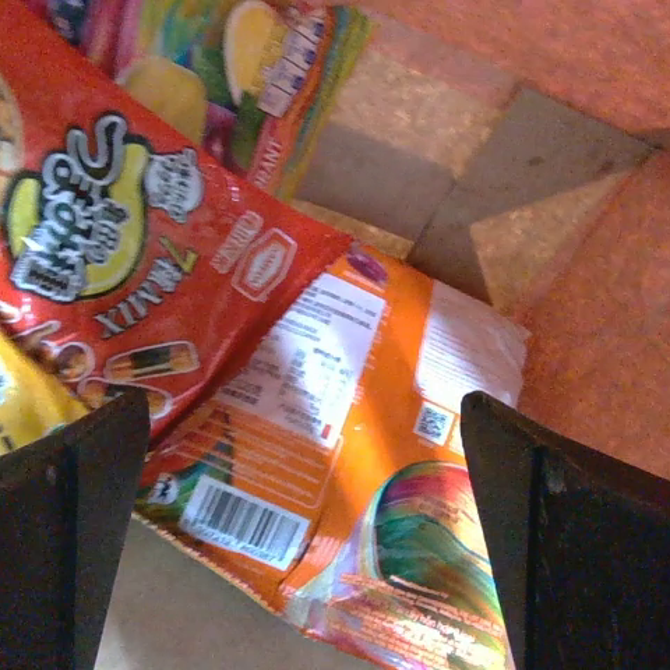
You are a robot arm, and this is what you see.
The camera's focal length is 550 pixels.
- Which direction, right or left, would the red-orange snack packet @ 133,264 need to go to end up on the other side of the orange snack packet @ 316,482 as seen by the camera?
- Right
- If you nudge a selection box from the red-orange snack packet @ 133,264 to the orange snack packet @ 316,482 on this image using arrow keys, do you press left or right?
- Right
